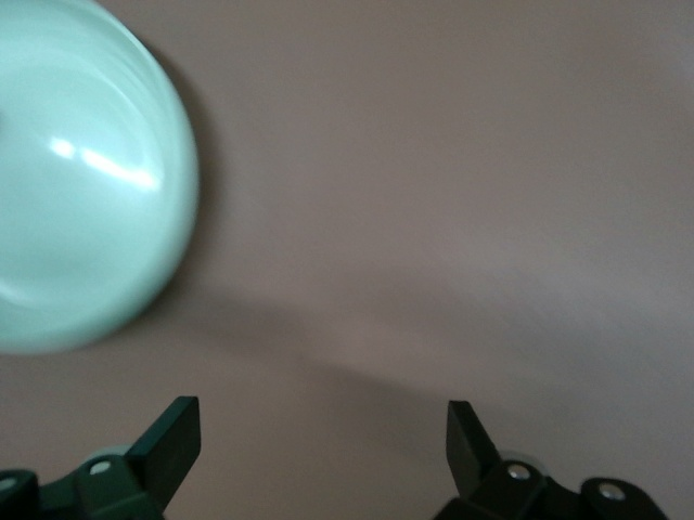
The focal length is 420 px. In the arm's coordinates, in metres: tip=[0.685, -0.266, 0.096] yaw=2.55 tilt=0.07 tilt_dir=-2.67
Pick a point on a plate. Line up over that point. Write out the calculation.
Plate: pixel (100, 163)
Going straight down, the gripper lands at: (328, 362)
Error right in the image ≈ -0.132 m
Error up in the image ≈ 0.122 m
Image right, in the arm's axes = (cos(yaw), sin(yaw)) = (cos(2.55), sin(2.55)) = (-0.830, 0.558)
Image up, in the arm's axes = (-sin(yaw), cos(yaw)) = (-0.558, -0.830)
Move = error right * image right + error up * image up = -0.132 * (-0.830, 0.558) + 0.122 * (-0.558, -0.830) = (0.041, -0.175) m
Target = tip + move = (0.685, -0.266) + (0.041, -0.175) = (0.726, -0.441) m
Length of the move = sqrt(0.041^2 + (-0.175)^2) = 0.180 m
Lined up before the move (within 0.02 m)? 0.180 >= 0.02, so no
